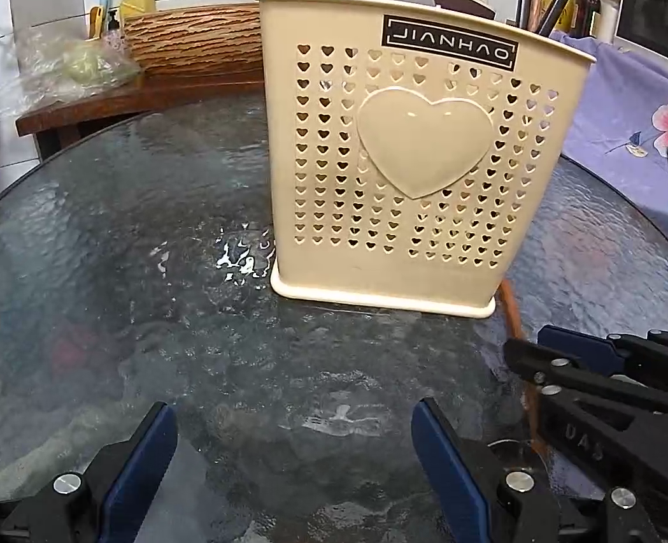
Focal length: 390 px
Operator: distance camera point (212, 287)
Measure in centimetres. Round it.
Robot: It's roughly 22 centimetres from the lens.
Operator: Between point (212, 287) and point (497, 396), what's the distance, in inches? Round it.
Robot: About 7 inches, straight-line.
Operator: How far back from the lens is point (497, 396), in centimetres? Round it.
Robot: Depth: 18 centimetres.
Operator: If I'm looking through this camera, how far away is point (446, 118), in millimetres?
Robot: 147 millimetres from the camera.
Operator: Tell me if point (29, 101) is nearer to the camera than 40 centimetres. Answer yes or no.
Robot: no
